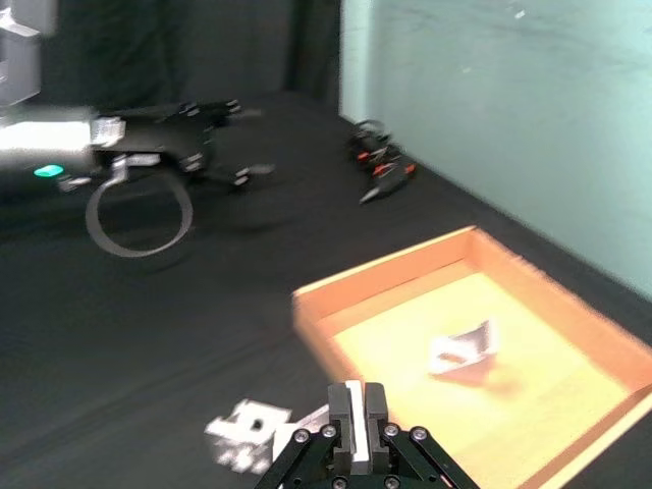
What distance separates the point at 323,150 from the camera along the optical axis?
62.5 centimetres

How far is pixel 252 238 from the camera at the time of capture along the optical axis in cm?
43.6

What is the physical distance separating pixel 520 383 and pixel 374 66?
0.957 metres

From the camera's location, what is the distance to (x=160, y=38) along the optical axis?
73.9 centimetres

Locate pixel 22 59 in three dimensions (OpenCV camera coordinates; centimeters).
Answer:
(-20.6, -12.7, 27.1)

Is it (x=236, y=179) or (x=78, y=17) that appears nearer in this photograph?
(x=236, y=179)

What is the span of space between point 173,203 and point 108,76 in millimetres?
418

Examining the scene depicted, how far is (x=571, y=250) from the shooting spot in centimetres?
74.2

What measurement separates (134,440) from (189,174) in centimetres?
20.9

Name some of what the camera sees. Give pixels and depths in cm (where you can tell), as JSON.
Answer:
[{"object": "flat black matte table", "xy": [153, 345], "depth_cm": 31.9}, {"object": "shallow tan cardboard box", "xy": [386, 267], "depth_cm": 36.2}, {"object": "silver metal angle iron", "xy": [358, 419]}]

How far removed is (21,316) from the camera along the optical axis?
0.334m

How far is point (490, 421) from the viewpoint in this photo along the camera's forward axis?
0.922 feet

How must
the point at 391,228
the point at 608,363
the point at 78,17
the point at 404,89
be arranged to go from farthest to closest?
1. the point at 404,89
2. the point at 78,17
3. the point at 391,228
4. the point at 608,363

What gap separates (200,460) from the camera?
25.2 centimetres

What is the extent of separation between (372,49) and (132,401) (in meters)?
1.026

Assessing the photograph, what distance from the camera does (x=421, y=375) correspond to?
30.8 centimetres

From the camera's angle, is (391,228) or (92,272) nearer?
(92,272)

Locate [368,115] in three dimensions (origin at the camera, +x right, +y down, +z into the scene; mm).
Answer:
(123, -373, 1151)
